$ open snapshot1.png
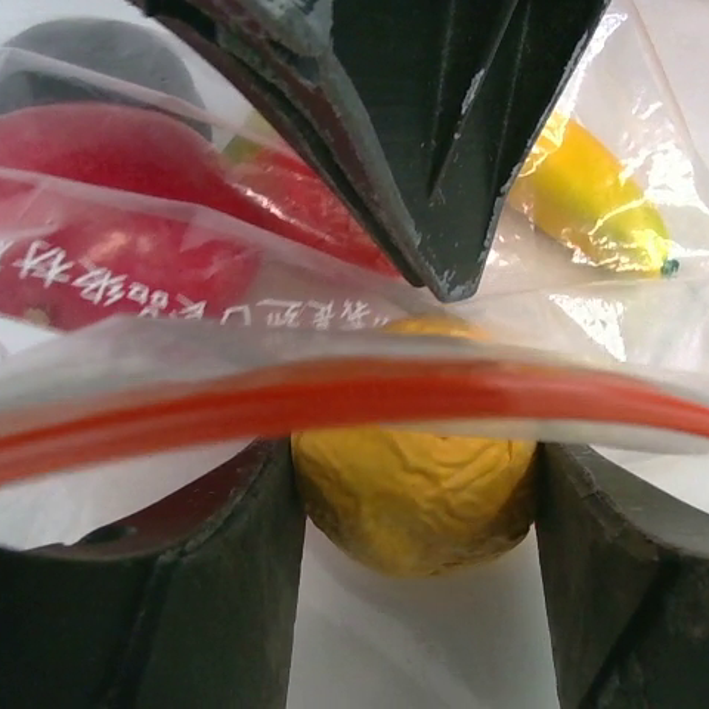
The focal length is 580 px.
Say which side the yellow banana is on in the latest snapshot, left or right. Right
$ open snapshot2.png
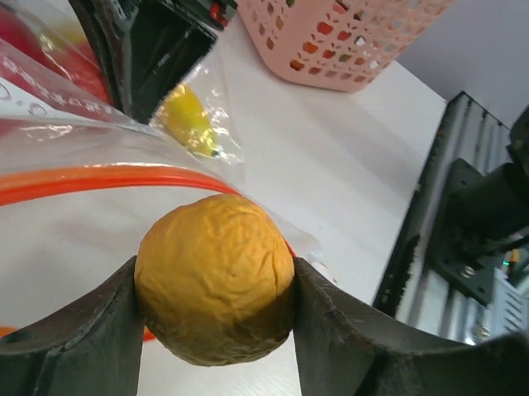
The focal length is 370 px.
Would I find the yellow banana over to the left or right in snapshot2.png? Left
